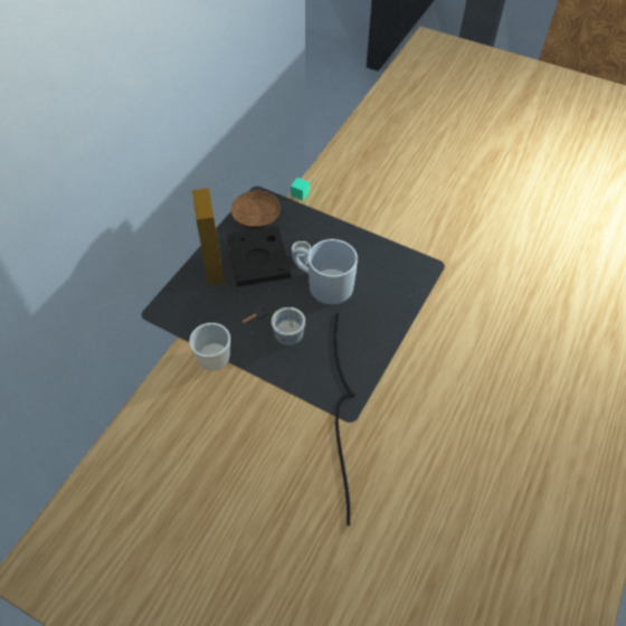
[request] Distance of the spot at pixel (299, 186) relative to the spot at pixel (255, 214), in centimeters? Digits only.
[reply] 10.4
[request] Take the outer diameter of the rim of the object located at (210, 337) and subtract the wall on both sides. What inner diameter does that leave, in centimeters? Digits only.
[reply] 6.0
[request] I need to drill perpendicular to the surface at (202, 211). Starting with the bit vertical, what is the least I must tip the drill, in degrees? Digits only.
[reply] 1
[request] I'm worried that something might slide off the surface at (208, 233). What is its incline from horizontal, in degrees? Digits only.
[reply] 90
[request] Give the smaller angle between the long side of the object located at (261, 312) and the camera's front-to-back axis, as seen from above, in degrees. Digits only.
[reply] 54
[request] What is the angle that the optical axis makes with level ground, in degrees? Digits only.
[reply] 54
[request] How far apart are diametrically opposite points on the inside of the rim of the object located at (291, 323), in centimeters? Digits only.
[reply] 4.9
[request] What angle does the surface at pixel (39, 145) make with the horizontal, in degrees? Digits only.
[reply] 90
